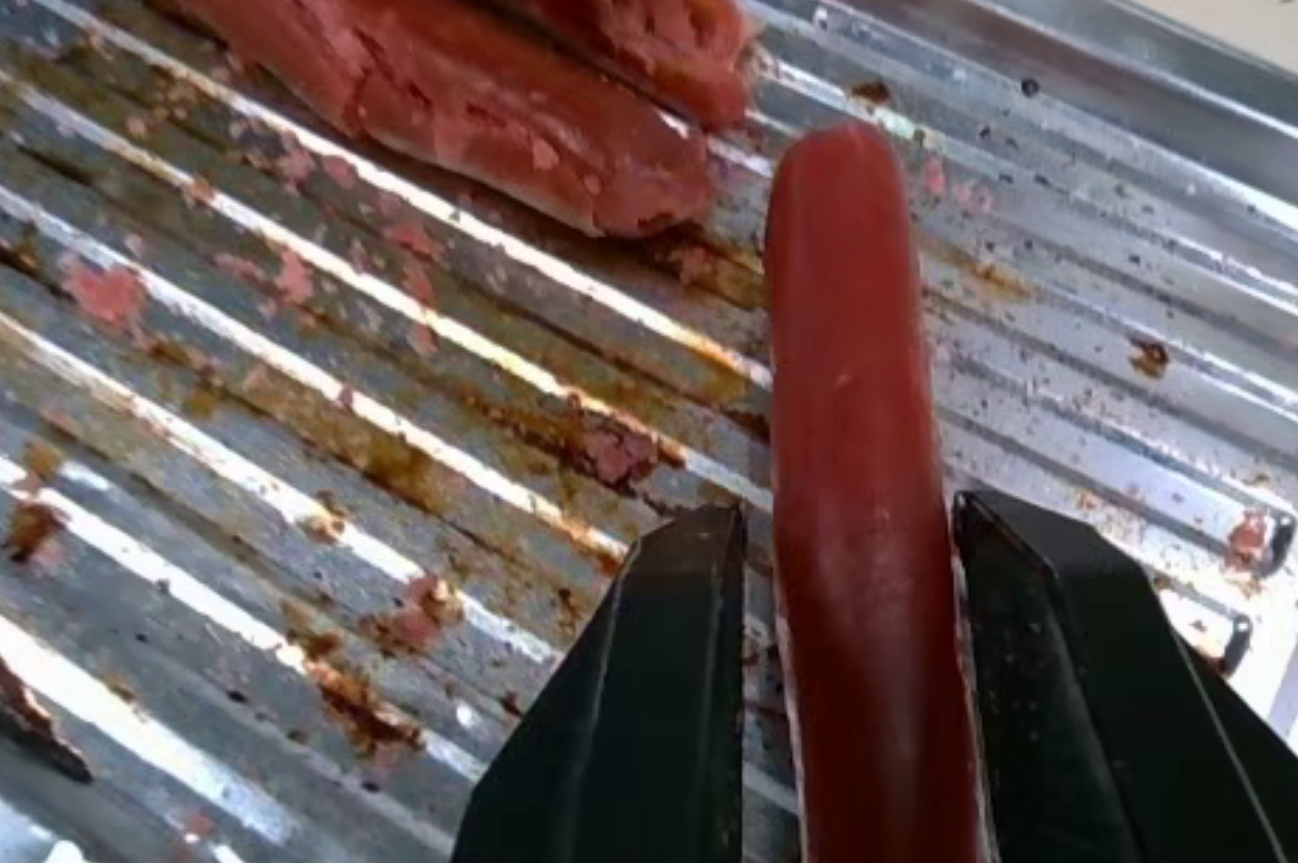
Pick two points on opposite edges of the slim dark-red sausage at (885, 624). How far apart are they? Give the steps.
Real span ≈ 1.6 cm
Endpoints: (782, 636), (956, 616)
Span in the image = sqrt((956 - 782)^2 + (636 - 616)^2) = 175 px
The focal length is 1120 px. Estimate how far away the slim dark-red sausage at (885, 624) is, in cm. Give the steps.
Distance from the camera = focal length * real span / span in the image = 1120 * 1.6 / 175 = 10.2 cm
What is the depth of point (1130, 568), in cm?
8.3
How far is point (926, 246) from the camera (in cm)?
13.4
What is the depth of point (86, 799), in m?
0.104
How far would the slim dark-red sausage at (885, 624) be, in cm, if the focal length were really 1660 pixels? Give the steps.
Distance from the camera = focal length * real span / span in the image = 1660 * 1.6 / 175 = 15.2 cm
